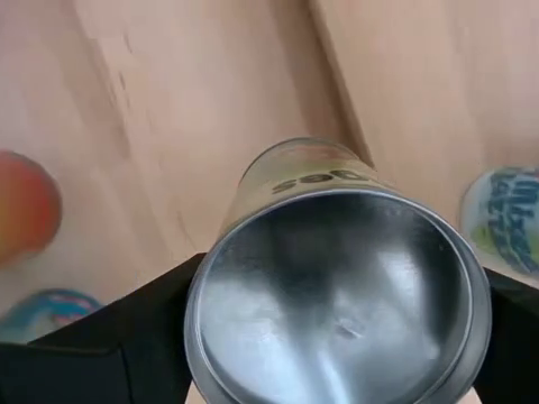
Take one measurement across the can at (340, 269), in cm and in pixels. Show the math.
True size ≈ 6.1 cm
Opposite edges: (197, 271), (481, 269)
Apparent size = √((481 − 197)² + (271 − 269)²) = 284 px
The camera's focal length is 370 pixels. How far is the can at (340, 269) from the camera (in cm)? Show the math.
Depth = focal length × true size / apparent size = 370 × 6.1 / 284 = 7.9 cm
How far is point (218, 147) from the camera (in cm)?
23.5
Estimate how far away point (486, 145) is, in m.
0.222
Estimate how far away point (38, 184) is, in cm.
19.8
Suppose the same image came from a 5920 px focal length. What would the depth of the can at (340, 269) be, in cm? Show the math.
Depth = focal length × true size / apparent size = 5920 × 6.1 / 284 = 127.2 cm
